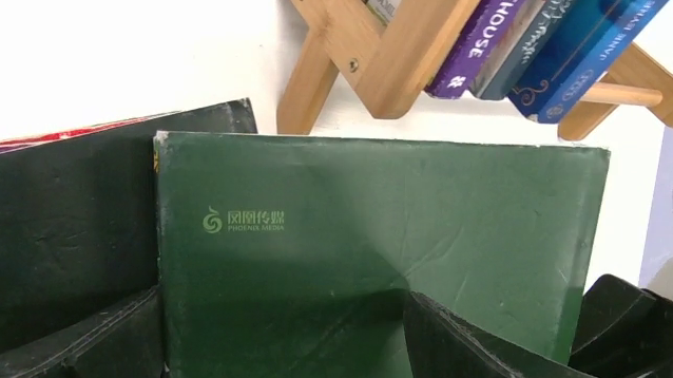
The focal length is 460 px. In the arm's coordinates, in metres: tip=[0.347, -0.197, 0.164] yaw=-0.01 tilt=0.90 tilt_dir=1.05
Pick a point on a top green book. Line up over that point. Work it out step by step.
Top green book: pixel (316, 226)
Where the gripper would land: (285, 298)
Offset right in the picture: about 0.002 m
Offset up in the picture: about 0.025 m
Picture right, in the arm's axes = (cos(yaw), sin(yaw)) = (cos(-0.01), sin(-0.01)) = (1.000, -0.010)
Picture up, in the arm's axes = (-sin(yaw), cos(yaw)) = (0.010, 1.000)
Move = offset right * picture right + offset up * picture up = 0.002 * (1.000, -0.010) + 0.025 * (0.010, 1.000) = (0.002, 0.025) m
Target = tip + move = (0.347, -0.197) + (0.002, 0.025) = (0.349, -0.172) m
Length of the move = sqrt(0.002^2 + 0.025^2) = 0.025 m
Lined up before the move (within 0.02 m)? 0.025 >= 0.02, so no
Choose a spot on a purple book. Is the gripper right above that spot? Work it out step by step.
Purple book: pixel (489, 20)
Where the gripper would land: (285, 298)
Offset right in the picture: about 0.107 m
Offset up in the picture: about 0.108 m
Picture right, in the arm's axes = (cos(yaw), sin(yaw)) = (cos(-0.01), sin(-0.01)) = (1.000, -0.010)
Picture up, in the arm's axes = (-sin(yaw), cos(yaw)) = (0.010, 1.000)
Move = offset right * picture right + offset up * picture up = 0.107 * (1.000, -0.010) + 0.108 * (0.010, 1.000) = (0.108, 0.107) m
Target = tip + move = (0.347, -0.197) + (0.108, 0.107) = (0.455, -0.090) m
Length of the move = sqrt(0.108^2 + 0.107^2) = 0.152 m
Lined up (within 0.02 m)? 0.152 >= 0.02, so no
